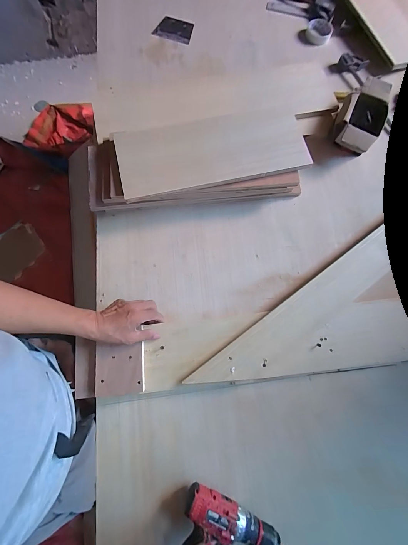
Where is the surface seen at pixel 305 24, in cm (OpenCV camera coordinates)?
(33.7, -82.6, 81.5)

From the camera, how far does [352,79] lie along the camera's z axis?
2.537 feet

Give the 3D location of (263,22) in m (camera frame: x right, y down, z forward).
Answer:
(0.194, -0.814, 0.797)

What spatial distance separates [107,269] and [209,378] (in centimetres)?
37.7

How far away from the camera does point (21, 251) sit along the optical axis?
1410 millimetres

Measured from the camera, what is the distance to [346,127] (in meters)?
0.652

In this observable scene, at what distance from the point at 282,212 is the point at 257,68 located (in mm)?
486

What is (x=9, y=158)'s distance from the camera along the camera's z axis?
1.482 meters

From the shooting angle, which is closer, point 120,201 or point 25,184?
point 120,201

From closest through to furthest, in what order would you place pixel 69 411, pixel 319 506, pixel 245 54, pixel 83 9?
pixel 69 411 → pixel 319 506 → pixel 245 54 → pixel 83 9

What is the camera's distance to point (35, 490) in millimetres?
309

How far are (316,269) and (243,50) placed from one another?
73.6 cm

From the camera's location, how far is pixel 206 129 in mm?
619

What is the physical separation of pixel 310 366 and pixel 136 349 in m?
0.402

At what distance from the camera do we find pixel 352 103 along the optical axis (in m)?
0.671

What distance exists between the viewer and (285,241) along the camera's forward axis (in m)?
0.658

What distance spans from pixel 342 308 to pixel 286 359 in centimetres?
19.0

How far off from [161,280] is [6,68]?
2.121 metres

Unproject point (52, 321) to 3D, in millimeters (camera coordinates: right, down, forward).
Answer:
(-272, 87, 439)

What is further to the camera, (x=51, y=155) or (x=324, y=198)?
(x=51, y=155)

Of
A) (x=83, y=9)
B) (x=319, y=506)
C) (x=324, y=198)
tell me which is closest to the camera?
(x=319, y=506)

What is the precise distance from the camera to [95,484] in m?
0.518

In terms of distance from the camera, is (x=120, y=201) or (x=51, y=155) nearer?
(x=120, y=201)
